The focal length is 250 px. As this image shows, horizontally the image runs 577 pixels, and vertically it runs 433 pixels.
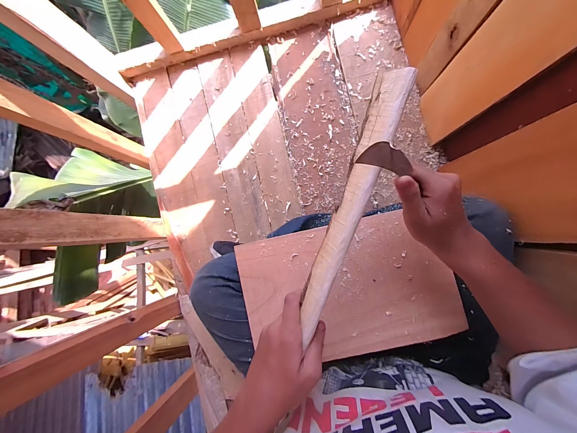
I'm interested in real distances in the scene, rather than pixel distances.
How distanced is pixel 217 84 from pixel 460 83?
1.820 feet

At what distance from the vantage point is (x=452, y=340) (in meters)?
0.42

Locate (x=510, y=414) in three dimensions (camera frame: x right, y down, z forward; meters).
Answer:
(0.210, 0.188, 0.238)

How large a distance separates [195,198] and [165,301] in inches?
10.57

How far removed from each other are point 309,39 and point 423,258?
59.8 cm

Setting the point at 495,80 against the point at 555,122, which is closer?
the point at 555,122

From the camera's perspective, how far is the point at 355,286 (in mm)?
398

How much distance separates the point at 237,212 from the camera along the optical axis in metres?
0.66

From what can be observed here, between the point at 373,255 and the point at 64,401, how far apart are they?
7.321 ft

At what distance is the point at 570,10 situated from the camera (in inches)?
10.22

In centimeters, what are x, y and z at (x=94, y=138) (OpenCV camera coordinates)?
(-40.5, -16.2, 52.3)

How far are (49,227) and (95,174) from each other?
0.82m

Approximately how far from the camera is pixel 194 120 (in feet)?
2.22

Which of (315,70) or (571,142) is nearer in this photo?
(571,142)

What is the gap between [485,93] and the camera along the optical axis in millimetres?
400

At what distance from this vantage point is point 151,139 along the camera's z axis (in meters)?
0.69

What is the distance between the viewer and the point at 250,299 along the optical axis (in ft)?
1.35

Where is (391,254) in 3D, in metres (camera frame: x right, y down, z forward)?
(0.164, 0.061, 0.399)

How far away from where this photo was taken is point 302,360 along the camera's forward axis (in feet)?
0.91

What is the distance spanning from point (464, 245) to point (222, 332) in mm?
389

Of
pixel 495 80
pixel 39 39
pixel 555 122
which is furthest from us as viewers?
pixel 39 39

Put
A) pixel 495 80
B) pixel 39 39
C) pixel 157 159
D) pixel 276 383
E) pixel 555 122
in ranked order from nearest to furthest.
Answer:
pixel 276 383 < pixel 555 122 < pixel 495 80 < pixel 39 39 < pixel 157 159

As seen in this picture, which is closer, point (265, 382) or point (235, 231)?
point (265, 382)
